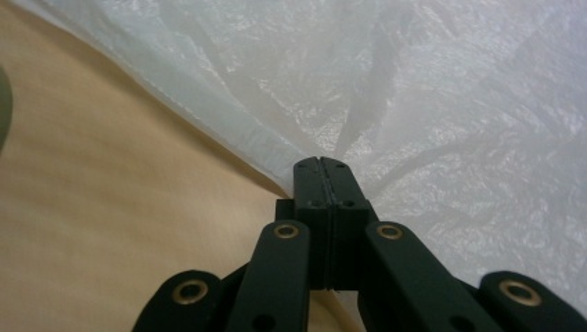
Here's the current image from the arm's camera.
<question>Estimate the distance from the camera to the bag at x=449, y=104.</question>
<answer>0.130 m.</answer>
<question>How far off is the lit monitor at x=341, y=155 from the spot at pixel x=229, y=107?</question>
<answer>Not in view.</answer>
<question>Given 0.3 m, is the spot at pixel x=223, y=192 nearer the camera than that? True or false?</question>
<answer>True.</answer>
